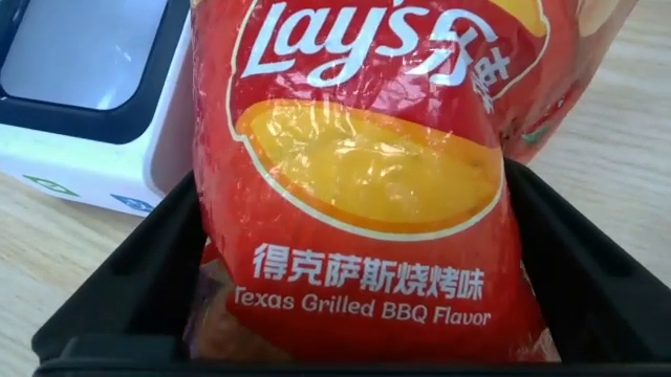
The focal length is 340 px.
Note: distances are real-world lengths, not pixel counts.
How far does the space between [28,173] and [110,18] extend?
75 mm

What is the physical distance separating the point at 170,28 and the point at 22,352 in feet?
0.544

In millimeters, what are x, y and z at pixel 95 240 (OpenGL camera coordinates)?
(-121, -26, -175)

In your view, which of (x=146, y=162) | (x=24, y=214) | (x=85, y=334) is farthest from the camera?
(x=24, y=214)

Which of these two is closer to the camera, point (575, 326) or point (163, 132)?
point (575, 326)

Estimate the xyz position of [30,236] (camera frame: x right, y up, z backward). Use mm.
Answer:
(-160, -25, -182)

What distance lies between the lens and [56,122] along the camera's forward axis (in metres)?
0.125

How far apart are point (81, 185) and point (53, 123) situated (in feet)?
0.097

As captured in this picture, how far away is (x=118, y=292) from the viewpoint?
0.072 meters

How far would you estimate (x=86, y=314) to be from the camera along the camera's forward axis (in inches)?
2.68

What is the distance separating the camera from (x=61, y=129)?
124 millimetres

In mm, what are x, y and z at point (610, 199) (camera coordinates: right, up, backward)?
(120, -5, -149)

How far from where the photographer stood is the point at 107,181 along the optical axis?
0.130 meters

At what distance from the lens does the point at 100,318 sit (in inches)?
2.64

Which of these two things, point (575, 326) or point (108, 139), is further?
point (108, 139)

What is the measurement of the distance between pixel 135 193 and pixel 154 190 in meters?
0.015

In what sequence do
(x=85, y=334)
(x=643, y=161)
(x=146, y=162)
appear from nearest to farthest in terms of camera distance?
(x=85, y=334)
(x=146, y=162)
(x=643, y=161)

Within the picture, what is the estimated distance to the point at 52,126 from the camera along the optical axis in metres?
0.125

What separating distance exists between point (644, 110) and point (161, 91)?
0.207 m

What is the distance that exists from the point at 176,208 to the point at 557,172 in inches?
6.17

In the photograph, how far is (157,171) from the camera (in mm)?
120

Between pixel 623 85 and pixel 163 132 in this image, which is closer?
pixel 163 132

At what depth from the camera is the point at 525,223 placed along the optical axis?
0.324ft
